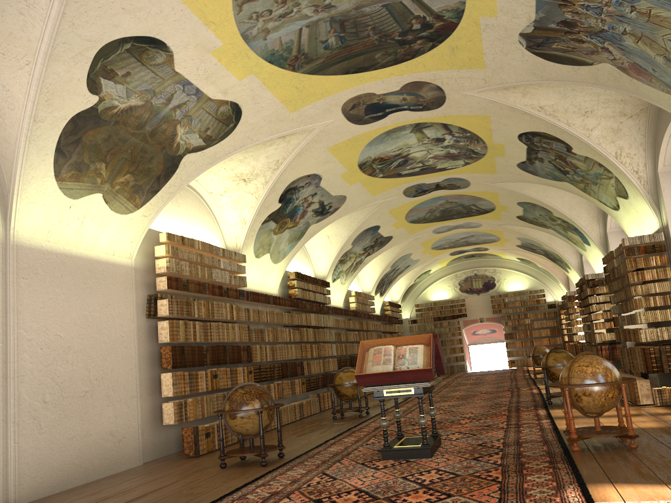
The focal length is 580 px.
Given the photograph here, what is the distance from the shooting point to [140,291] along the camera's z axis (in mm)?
12526

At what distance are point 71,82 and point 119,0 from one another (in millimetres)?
1544

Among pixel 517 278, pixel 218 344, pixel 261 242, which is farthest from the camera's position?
pixel 517 278

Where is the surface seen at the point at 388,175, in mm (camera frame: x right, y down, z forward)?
(1738, -2842, 18912)

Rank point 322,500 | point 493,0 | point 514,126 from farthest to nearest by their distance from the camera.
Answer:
point 514,126
point 493,0
point 322,500

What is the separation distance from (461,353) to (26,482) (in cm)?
3315

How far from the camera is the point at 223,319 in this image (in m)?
14.9

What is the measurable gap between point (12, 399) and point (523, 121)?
12151 mm

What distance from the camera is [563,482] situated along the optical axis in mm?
6831

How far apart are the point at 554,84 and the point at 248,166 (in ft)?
24.6

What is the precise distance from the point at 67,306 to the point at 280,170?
6.77 meters

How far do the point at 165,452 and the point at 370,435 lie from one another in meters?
4.45

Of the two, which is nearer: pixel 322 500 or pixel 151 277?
pixel 322 500

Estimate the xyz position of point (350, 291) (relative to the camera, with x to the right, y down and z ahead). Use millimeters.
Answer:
(777, 1448, 29329)

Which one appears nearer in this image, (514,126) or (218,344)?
(514,126)

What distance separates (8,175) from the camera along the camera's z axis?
919 cm

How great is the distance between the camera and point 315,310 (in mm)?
21558

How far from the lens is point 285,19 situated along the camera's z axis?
387 inches

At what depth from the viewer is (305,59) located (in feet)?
36.5

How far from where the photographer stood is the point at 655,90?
9.70 metres

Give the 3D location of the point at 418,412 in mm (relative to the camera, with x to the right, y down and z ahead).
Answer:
(2304, 4148, 16145)

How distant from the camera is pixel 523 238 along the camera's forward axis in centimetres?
2978

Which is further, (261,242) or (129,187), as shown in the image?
(261,242)
